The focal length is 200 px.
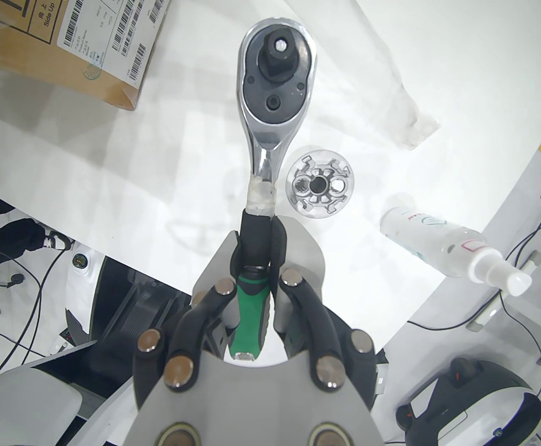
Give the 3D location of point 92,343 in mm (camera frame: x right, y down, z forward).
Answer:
(-511, 345, 590)

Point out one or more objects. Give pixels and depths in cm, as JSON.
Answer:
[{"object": "slotted metal hub", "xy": [321, 188], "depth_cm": 17.9}, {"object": "white table", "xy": [126, 168], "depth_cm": 24.4}, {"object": "spray bottle", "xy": [439, 246], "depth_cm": 15.3}, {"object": "ratchet wrench", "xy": [276, 90], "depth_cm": 8.9}]

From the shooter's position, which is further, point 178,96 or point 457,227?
point 178,96

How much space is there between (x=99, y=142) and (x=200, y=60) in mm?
153

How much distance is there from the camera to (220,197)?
0.810 feet

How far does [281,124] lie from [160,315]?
0.751 m

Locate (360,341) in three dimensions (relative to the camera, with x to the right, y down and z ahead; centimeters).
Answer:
(3.2, 3.8, 6.7)

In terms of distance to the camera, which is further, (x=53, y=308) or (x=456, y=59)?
(x=53, y=308)

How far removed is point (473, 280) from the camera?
13.1 centimetres

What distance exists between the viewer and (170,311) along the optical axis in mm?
680

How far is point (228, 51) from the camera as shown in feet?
0.650

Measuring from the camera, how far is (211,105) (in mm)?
216

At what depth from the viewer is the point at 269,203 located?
114mm

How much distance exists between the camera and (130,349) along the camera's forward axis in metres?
0.606

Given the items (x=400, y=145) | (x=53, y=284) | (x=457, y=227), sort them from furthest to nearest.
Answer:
(x=53, y=284) > (x=400, y=145) > (x=457, y=227)

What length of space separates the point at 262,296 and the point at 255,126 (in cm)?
8.7

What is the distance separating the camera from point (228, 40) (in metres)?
0.195

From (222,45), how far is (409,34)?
189mm
